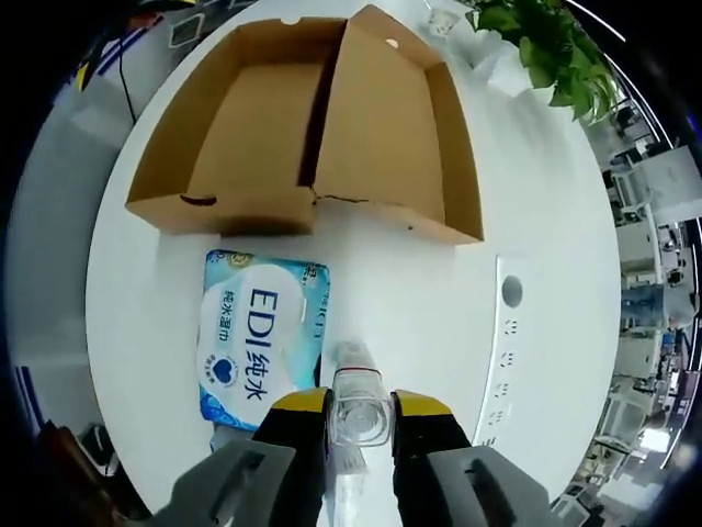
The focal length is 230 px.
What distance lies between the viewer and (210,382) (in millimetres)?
121

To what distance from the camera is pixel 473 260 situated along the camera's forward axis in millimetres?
241

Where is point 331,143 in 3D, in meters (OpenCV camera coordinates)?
(-0.019, -0.089, 0.128)

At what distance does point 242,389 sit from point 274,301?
0.064 m

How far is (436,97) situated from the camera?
0.754ft

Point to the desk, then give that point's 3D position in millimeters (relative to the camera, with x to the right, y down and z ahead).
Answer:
[406,296], at (43, 14, 223)

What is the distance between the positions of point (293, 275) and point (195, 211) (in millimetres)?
89

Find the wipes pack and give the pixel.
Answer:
[258, 342]

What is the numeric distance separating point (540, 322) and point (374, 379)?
291 mm

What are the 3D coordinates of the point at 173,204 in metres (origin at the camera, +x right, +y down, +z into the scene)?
(-0.128, -0.053, 0.112)

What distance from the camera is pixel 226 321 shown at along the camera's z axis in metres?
0.130

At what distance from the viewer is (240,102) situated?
0.648 feet

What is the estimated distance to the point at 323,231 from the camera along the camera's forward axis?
0.212 metres

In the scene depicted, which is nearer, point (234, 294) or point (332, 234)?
point (234, 294)

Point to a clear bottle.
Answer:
[360, 412]

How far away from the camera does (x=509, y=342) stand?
0.247 m

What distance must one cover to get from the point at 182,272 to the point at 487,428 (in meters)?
0.412

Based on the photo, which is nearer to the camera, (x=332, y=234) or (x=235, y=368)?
(x=235, y=368)

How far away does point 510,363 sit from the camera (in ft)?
0.808

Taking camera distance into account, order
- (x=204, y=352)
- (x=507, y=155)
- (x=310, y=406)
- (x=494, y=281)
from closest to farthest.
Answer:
(x=310, y=406) < (x=204, y=352) < (x=494, y=281) < (x=507, y=155)
